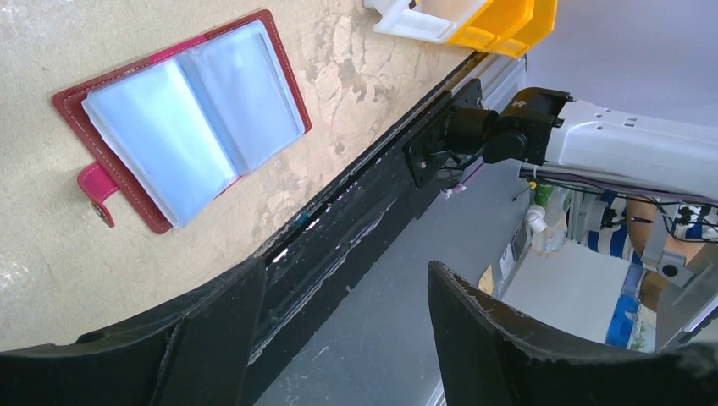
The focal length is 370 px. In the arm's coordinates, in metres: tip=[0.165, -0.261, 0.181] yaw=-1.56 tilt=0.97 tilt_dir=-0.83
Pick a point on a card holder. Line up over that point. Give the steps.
Card holder: at (235, 103)
Going straight down, the gripper lands at: (183, 201)
Gap right in the picture ≈ 0.048 m
Gap up in the picture ≈ 0.065 m
Picture right, in the arm's axes = (cos(yaw), sin(yaw)) = (cos(-1.56), sin(-1.56)) = (0.011, -1.000)
Picture up, in the arm's axes = (-sin(yaw), cos(yaw)) = (1.000, 0.011)
Move = gap right · picture right + gap up · picture up = 0.048 · (0.011, -1.000) + 0.065 · (1.000, 0.011) = (0.066, -0.047) m
Goal = tip + move = (0.165, -0.261) + (0.066, -0.047) = (0.231, -0.308) m
Distance to move = √(0.066² + (-0.047)²) = 0.081 m
Already lined up (within 0.02 m)? 0.081 ≥ 0.02, so no
